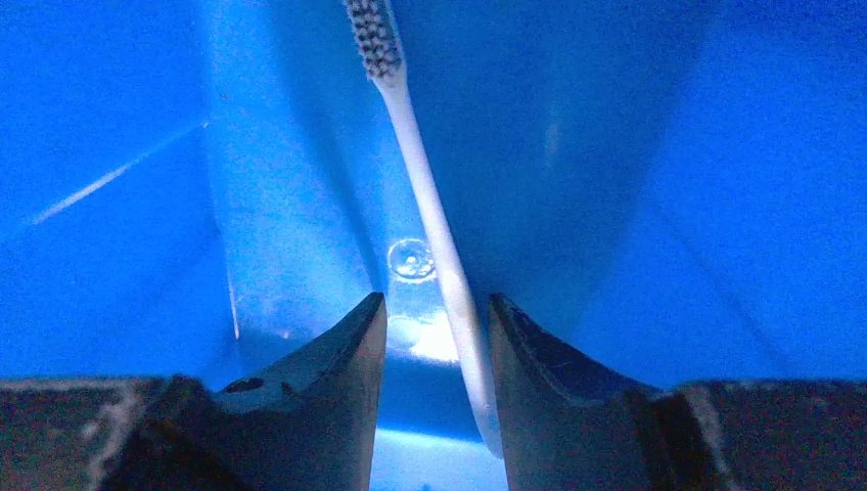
Is the target, the white toothbrush, left or right of where the fingers are? Answer: right
Please report the distance between the lens and the white toothbrush. (in centimeters) Just the number. Answer: 16.0
